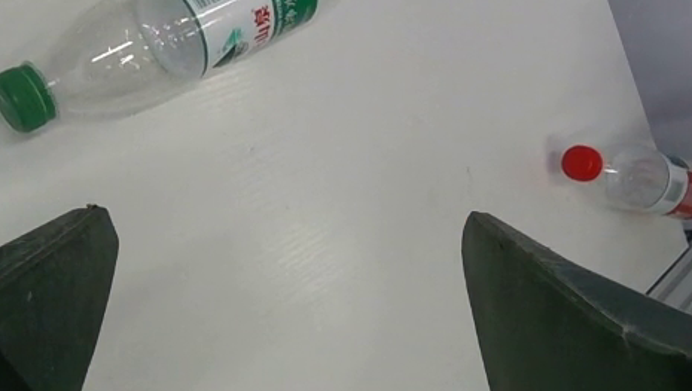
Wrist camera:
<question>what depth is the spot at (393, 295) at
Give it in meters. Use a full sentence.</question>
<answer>In this image, the depth of the spot at (393, 295) is roughly 0.49 m.</answer>
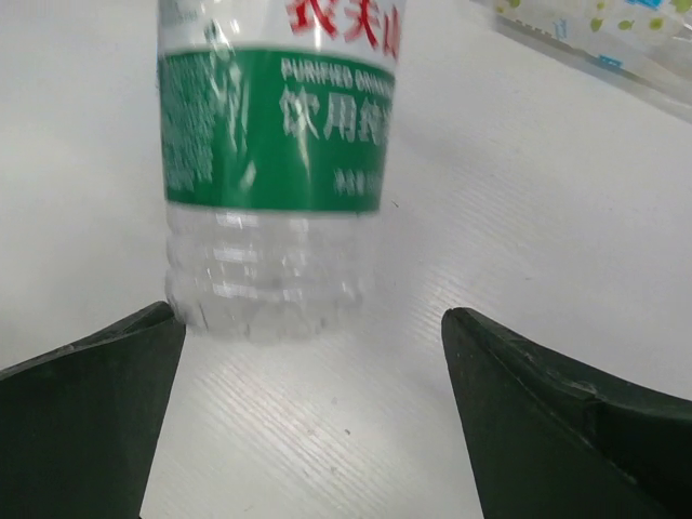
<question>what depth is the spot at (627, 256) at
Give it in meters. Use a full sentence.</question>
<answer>In this image, the depth of the spot at (627, 256) is roughly 0.32 m.</answer>
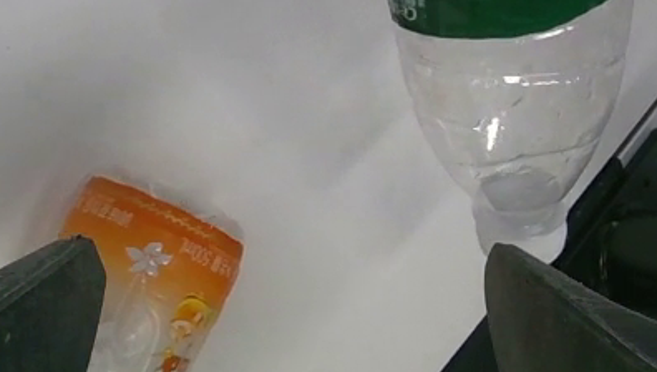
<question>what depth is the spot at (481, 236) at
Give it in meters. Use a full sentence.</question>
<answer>In this image, the depth of the spot at (481, 236) is roughly 0.25 m.</answer>
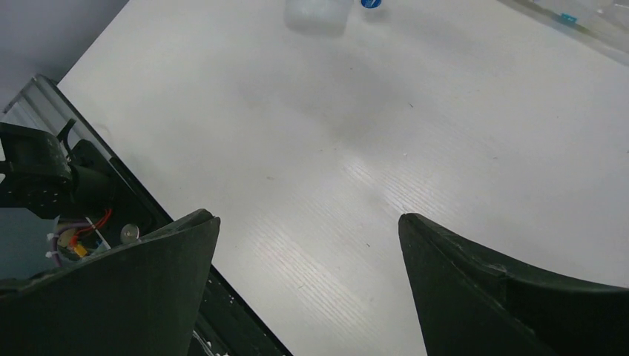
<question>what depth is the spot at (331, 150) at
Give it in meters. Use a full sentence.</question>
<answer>In this image, the depth of the spot at (331, 150) is roughly 0.39 m.</answer>
